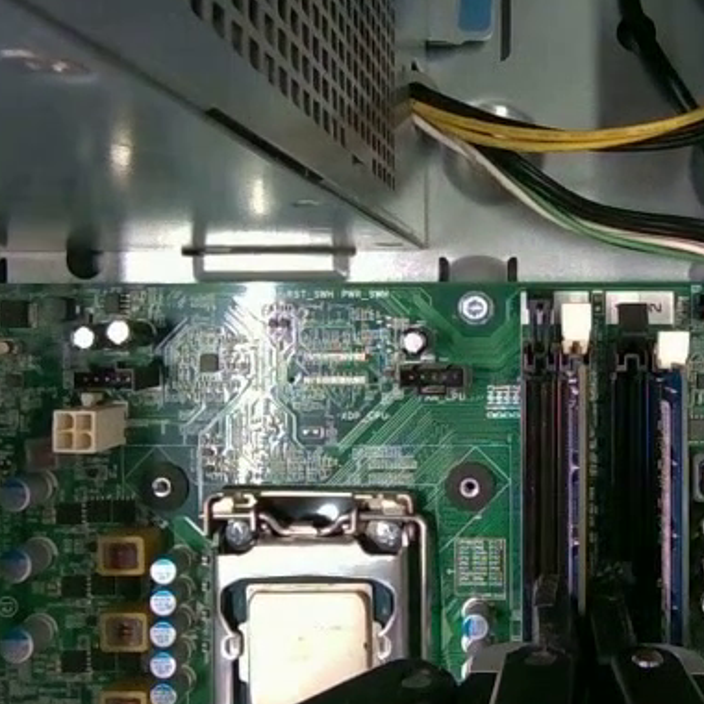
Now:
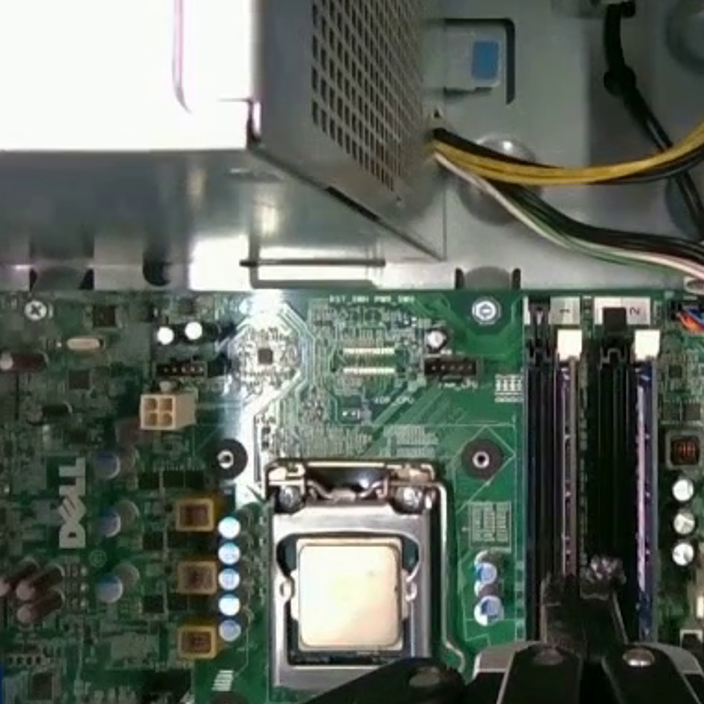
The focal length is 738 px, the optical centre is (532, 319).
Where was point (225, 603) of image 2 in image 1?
[157, 663]
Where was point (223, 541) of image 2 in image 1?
[156, 588]
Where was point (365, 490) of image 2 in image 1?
[330, 524]
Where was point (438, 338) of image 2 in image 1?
[416, 341]
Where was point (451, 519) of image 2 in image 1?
[433, 560]
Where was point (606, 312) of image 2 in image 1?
[622, 309]
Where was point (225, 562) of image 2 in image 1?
[157, 613]
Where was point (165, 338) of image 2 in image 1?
[84, 340]
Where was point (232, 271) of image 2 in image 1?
[173, 260]
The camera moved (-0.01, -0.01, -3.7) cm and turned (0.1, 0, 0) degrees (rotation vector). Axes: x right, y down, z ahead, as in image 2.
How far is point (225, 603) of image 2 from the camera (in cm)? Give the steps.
In image 1: (157, 663)
Lens distortion: small
Without the rotation = (157, 663) rotated by (-0.1, 0, 0) degrees = (157, 665)
Disparity in x = 157 - 225 = -68 px
Pixels from centre = 157 - 532 = -375 px
Depth = (focal length * move right - pixels from centre * move ahead) / disparity = (738 * (-0.01) - (-375) * (-3.7)) / (-68) = (-7.38 - 1387.5) / (-68) = -1394.88 / (-68) = 20.5 cm
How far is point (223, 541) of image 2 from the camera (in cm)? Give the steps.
In image 1: (156, 588)
Lens distortion: small
Without the rotation = (156, 588) rotated by (-0.1, 0, 0) degrees = (156, 589)
Disparity in x = 156 - 223 = -67 px
Pixels from centre = 156 - 532 = -376 px
Depth = (focal length * move right - pixels from centre * move ahead) / disparity = (738 * (-0.01) - (-376) * (-3.7)) / (-67) = (-7.38 - 1391.2) / (-67) = -1398.58 / (-67) = 20.9 cm
